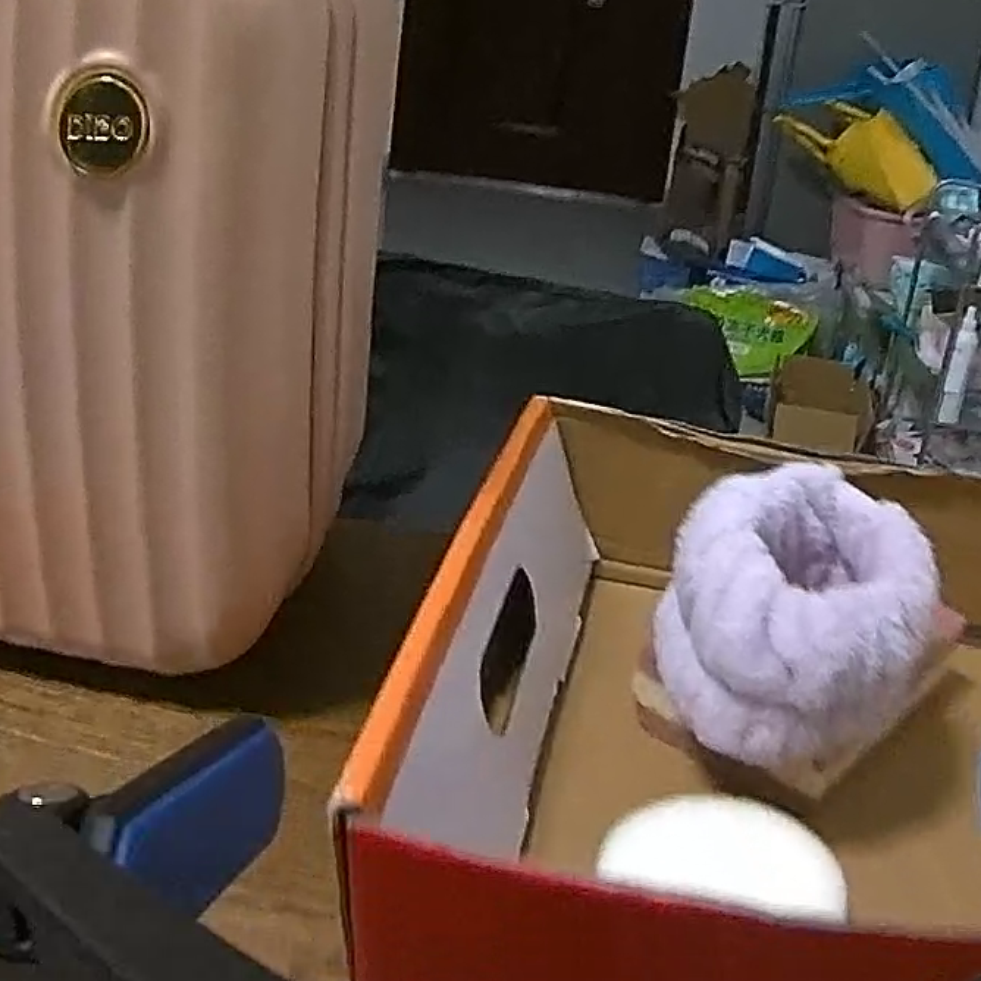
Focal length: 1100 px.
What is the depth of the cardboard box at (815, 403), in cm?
214.8
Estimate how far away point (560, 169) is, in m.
4.545
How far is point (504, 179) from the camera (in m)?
4.560
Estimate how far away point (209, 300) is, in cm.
25.6
